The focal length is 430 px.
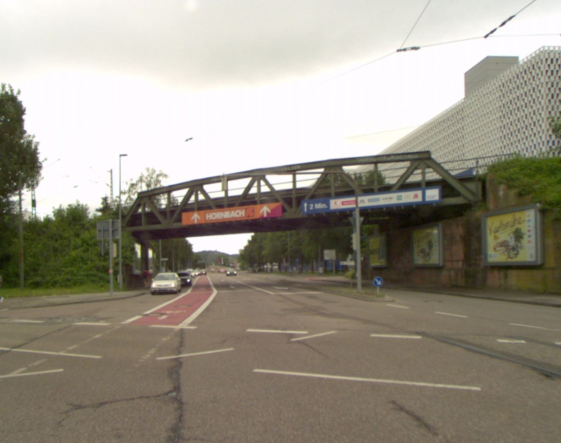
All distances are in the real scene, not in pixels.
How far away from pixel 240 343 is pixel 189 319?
5.09 m

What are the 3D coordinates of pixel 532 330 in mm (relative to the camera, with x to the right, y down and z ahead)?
(6179, 2776, 11318)

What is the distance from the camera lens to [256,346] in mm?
8744

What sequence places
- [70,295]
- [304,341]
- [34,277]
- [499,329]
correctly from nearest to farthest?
1. [304,341]
2. [499,329]
3. [70,295]
4. [34,277]

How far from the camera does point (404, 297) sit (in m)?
23.9

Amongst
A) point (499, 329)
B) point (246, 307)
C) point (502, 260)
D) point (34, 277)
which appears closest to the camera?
point (499, 329)

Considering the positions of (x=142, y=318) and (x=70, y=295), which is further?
(x=70, y=295)

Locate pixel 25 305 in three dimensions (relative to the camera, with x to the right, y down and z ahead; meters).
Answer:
(-13.15, 4.27, 20.69)

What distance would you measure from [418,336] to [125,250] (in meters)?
28.8

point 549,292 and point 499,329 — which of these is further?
point 549,292

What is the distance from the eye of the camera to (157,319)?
46.6 feet

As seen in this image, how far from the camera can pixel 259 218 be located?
32.7 meters

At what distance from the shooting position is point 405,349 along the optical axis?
8799 millimetres

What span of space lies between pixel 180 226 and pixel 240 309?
18662mm

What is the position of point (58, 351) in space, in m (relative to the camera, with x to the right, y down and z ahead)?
(-4.79, 2.77, 8.60)

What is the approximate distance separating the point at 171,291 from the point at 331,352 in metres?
20.6

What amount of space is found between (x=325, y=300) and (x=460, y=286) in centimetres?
1004

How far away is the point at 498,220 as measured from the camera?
2399 cm

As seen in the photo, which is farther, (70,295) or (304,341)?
(70,295)

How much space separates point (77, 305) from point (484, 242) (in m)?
22.3

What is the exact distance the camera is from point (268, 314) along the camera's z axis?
52.0 ft

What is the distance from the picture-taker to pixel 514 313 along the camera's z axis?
15.7 m

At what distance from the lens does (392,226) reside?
38338mm
